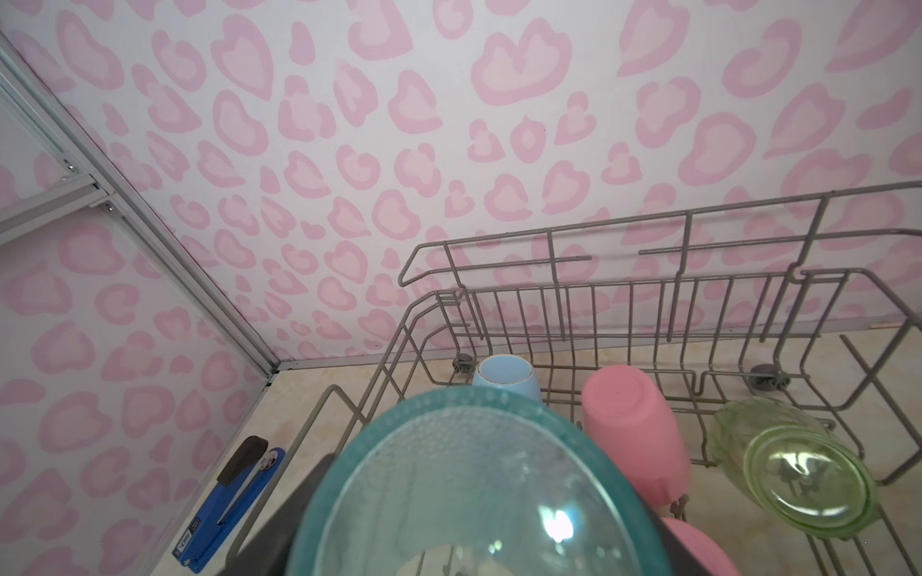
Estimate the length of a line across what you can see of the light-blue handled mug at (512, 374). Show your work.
True size ≈ 6.2 cm
Edges: (477, 366), (538, 381)
Size in pixels = √((538 − 477)² + (381 − 366)²) = 63 px
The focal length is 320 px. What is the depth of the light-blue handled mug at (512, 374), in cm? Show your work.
Distance from the camera = focal length × true size / size in pixels = 320 × 6.2 / 63 = 31.5 cm
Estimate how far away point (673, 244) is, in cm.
42.2
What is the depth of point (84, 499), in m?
0.434
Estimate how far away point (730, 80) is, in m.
0.316
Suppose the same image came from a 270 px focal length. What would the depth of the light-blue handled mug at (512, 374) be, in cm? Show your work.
Distance from the camera = focal length × true size / size in pixels = 270 × 6.2 / 63 = 26.6 cm
